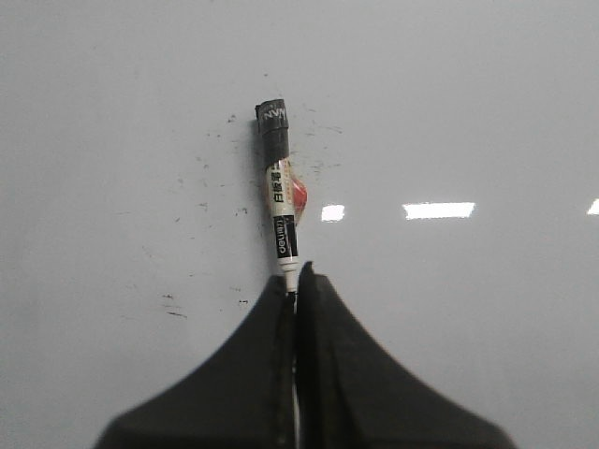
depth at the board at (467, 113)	0.336 m
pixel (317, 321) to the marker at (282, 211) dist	0.210 m
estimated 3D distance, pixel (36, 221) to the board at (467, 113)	0.316 m
